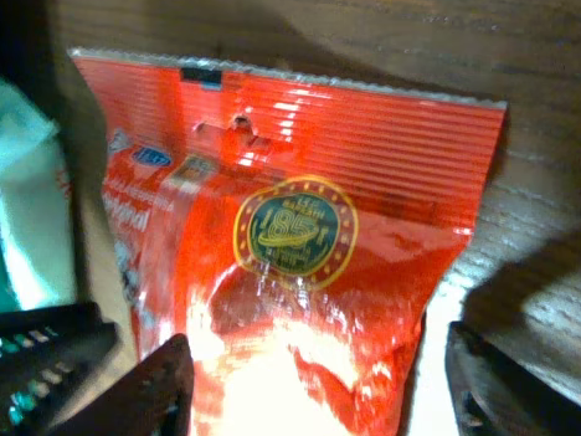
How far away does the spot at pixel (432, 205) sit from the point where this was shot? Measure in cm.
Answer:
8.7 cm.
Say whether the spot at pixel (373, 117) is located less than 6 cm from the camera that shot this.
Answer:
No.
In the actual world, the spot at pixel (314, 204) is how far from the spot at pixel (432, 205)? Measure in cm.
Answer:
2.7 cm.
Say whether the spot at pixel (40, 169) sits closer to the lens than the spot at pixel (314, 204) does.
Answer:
No.
